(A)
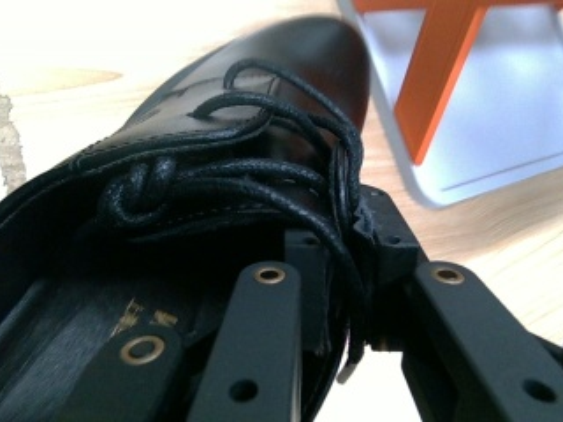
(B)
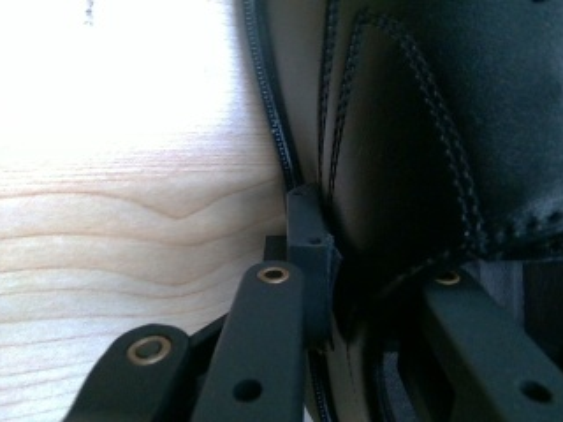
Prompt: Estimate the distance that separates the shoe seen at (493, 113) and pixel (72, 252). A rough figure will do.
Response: 13 centimeters.

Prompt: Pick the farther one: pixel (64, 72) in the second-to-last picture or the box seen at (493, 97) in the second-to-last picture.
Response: The box seen at (493, 97) in the second-to-last picture.

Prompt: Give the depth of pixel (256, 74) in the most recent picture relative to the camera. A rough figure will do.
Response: 14 centimeters.

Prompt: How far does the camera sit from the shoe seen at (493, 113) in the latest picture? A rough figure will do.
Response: 6 centimeters.

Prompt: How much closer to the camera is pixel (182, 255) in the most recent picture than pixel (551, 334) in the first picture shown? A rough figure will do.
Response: 12 centimeters.

